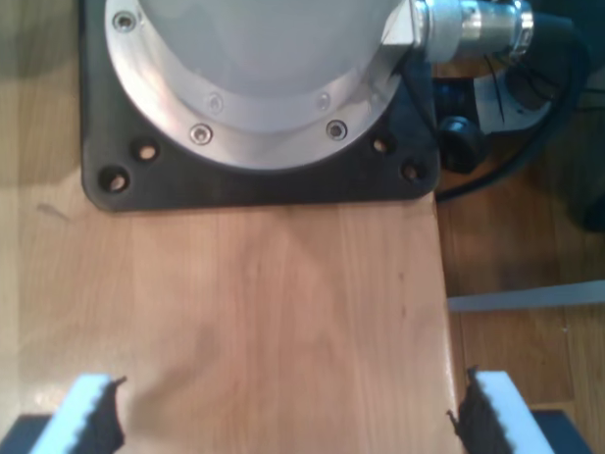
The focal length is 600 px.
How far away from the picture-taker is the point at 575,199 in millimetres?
1126

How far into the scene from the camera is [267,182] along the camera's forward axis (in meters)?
0.23

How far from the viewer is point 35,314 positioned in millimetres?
229

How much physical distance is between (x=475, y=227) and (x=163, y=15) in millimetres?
992

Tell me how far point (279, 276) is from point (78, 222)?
0.08 metres

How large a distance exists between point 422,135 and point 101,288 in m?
0.14

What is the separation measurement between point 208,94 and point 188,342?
0.10 m

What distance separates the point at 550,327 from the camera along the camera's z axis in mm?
1042

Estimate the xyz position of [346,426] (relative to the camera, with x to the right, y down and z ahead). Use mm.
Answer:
(17, 79, 237)

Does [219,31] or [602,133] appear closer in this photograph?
[219,31]

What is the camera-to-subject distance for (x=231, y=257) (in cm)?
24.1

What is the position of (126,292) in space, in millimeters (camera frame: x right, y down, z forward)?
(-69, 26, 234)

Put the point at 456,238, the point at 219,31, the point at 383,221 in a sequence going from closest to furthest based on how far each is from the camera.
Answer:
the point at 219,31
the point at 383,221
the point at 456,238

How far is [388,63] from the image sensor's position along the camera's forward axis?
0.602 ft

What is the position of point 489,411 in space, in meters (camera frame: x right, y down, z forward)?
(0.034, 0.034, 0.110)

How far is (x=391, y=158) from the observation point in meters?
0.25

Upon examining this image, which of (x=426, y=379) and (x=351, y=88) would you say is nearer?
(x=351, y=88)

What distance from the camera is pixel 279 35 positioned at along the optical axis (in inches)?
5.63

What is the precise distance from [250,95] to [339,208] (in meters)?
0.08

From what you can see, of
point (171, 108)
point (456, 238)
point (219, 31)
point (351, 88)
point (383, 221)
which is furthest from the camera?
point (456, 238)

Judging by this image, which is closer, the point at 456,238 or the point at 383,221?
the point at 383,221

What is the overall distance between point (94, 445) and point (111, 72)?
168 mm

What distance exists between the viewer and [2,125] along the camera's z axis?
0.782ft
